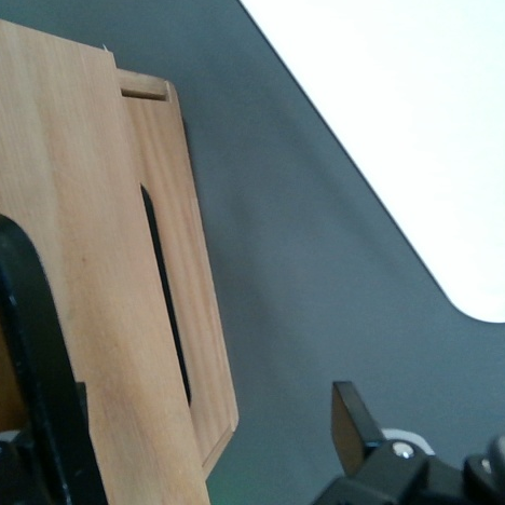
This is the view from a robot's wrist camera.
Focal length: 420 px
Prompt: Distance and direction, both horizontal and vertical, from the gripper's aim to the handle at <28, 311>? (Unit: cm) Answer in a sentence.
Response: Adjust 4.3 centimetres left and 4.2 centimetres up.

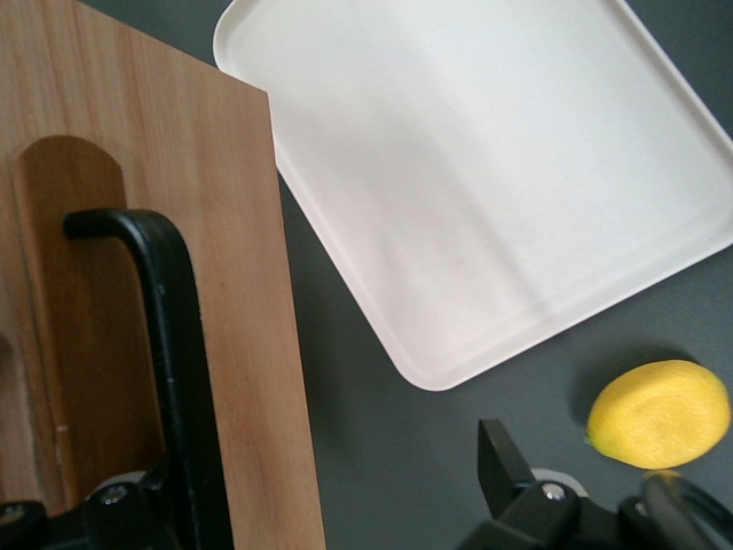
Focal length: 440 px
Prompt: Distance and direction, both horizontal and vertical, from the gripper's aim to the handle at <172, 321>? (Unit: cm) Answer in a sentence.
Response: Adjust 4.2 centimetres left and 4.6 centimetres up.

